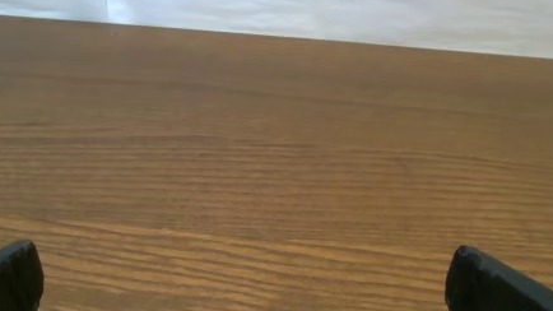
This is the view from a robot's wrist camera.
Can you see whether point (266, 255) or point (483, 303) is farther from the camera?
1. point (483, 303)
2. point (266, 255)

2

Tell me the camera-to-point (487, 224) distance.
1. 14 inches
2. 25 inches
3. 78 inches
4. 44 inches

1

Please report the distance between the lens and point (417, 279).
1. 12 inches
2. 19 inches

1

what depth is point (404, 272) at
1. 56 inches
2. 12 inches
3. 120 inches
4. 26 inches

2

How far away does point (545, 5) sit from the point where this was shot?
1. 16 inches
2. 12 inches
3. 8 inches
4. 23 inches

4

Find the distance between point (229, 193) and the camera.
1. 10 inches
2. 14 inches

2

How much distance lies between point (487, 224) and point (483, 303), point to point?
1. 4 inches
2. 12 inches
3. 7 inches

2

